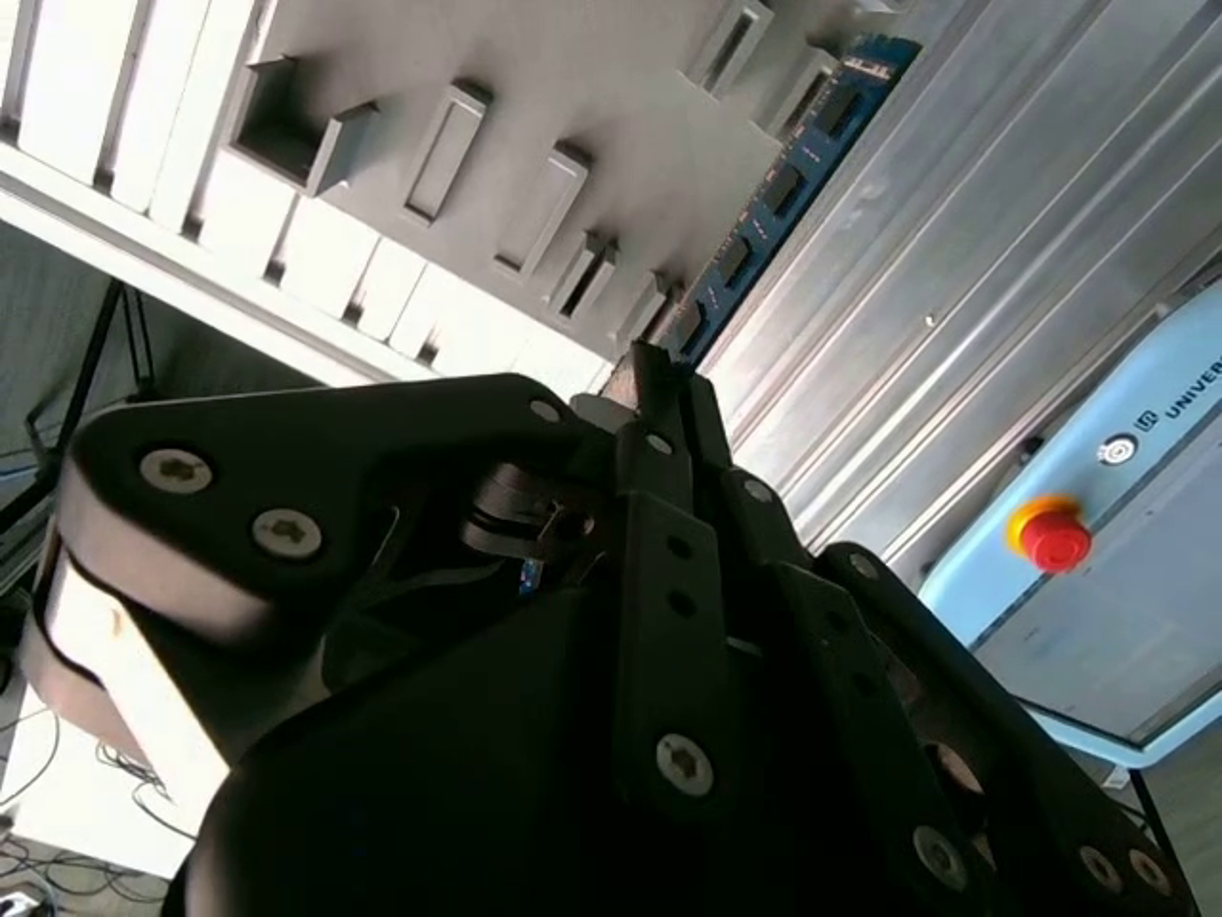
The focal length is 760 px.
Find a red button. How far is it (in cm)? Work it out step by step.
Pixel: (1054, 539)
Endpoints: (1032, 518), (1078, 564)
Size in the image = √((1078 - 1032)² + (564 - 518)²) = 65 px
True size ≈ 3.0 cm
Depth = focal length · true size / size in the image = 760 · 3.0 / 65 = 35.1 cm
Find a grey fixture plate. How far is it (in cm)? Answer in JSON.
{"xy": [583, 75], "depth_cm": 30.3}
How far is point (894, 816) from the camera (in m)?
0.070
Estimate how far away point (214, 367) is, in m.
1.305
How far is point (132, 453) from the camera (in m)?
0.074
